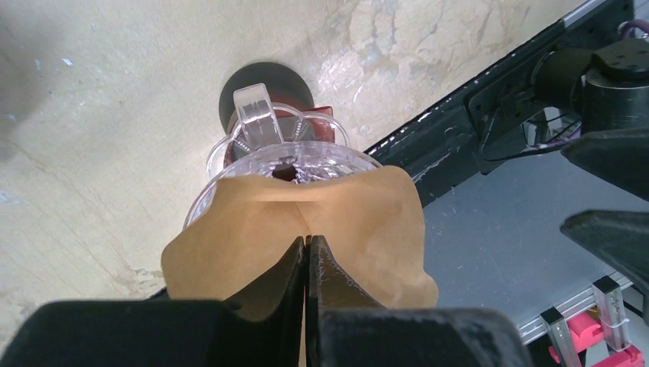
Please report how much more distance separates the camera from point column 534, row 318 than from point column 48, row 86. roughly 354mm
Let me know the depth of point column 406, row 258. roughly 143mm
Tell me how far into the scene point column 34, row 192 sits, measured from the camera. roughly 314mm
If you measured straight from point column 534, row 318 to point column 210, row 20 with a ruler, what would you get? roughly 727mm
what is distance of point column 210, row 20 to the camera roughly 277mm
How far away does point column 341, row 39 sit from the point where this was shot? roughly 309mm
